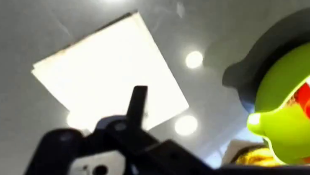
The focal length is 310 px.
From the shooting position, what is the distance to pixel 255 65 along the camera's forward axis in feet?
1.37

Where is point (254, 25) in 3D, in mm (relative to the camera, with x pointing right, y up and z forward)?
(127, 80, 381)

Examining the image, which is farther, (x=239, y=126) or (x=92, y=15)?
(x=239, y=126)

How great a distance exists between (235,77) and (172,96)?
0.303 ft

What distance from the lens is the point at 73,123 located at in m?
0.40

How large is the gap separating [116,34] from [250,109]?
242 millimetres

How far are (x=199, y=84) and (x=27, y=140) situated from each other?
228 millimetres

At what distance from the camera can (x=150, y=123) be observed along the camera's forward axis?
430mm

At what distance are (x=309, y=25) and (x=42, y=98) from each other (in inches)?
14.03

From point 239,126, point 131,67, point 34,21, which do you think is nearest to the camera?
point 34,21

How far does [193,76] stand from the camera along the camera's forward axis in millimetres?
403

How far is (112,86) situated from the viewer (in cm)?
38.2

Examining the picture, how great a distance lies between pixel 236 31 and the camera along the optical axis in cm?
38.0

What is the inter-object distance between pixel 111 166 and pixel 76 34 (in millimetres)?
244

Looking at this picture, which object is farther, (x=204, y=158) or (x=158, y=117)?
(x=204, y=158)

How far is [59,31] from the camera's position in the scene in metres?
0.33

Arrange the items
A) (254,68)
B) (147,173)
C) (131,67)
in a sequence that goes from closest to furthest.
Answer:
(147,173) < (131,67) < (254,68)

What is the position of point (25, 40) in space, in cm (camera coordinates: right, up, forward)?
(-13.4, 4.9, 32.6)

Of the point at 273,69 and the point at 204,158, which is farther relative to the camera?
the point at 204,158

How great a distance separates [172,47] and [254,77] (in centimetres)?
13.9

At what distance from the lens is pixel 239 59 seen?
0.41m

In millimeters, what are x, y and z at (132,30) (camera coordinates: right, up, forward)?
(-24, 64, 346)

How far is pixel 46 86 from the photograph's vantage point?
362mm
